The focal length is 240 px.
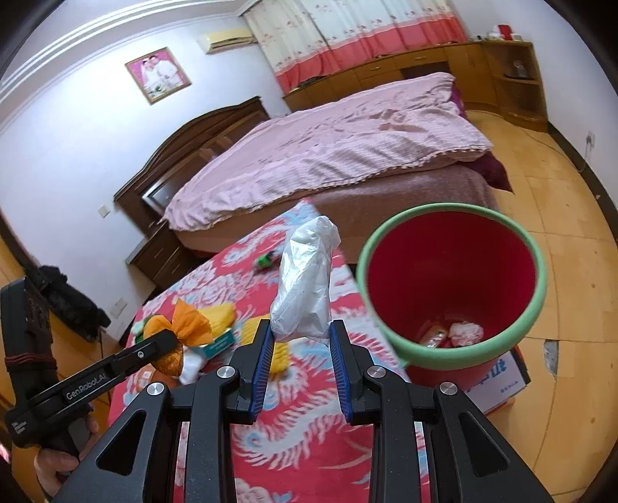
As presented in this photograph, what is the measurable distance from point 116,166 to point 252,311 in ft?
6.965

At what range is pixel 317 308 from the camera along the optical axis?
124mm

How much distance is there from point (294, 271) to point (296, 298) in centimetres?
1.5

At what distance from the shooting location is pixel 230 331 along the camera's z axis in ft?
0.956

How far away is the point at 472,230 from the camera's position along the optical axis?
0.961 ft

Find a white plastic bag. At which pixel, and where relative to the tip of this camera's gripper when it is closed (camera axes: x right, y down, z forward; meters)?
[305, 283], offset (0.000, -0.027, -0.003)

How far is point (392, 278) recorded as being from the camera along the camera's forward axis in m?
0.358

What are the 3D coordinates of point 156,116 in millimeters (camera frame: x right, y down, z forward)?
(-1422, -1428, 1638)

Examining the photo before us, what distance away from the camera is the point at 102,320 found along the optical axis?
1.202m

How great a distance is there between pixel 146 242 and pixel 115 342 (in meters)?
0.921

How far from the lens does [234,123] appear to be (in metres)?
2.264

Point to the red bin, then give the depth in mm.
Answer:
(452, 271), 364 mm

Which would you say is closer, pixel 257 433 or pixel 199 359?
pixel 257 433

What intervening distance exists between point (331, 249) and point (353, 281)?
149 millimetres

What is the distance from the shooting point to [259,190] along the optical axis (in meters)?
0.948

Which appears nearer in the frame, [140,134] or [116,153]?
[116,153]

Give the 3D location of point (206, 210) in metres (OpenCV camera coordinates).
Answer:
(-0.555, -0.309, 1.252)

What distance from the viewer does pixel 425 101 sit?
0.750 m

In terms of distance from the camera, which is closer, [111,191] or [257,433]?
[257,433]
